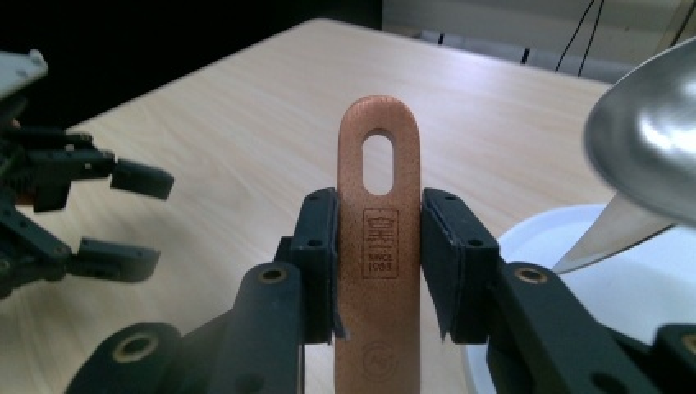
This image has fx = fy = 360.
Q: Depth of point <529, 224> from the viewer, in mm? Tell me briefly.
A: The camera is separated from point <529, 224> by 234 mm.
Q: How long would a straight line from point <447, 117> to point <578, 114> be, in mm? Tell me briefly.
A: Straight-line distance, point <447, 117> to point <578, 114>: 120 mm.
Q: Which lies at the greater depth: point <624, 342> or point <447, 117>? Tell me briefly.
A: Of point <624, 342> and point <447, 117>, the one farther from the camera is point <447, 117>.
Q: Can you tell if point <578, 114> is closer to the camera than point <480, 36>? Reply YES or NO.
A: YES
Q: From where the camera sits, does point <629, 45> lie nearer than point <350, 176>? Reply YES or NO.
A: NO
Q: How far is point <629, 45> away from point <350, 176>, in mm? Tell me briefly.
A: Taking depth into account, point <629, 45> and point <350, 176> are 1452 mm apart.
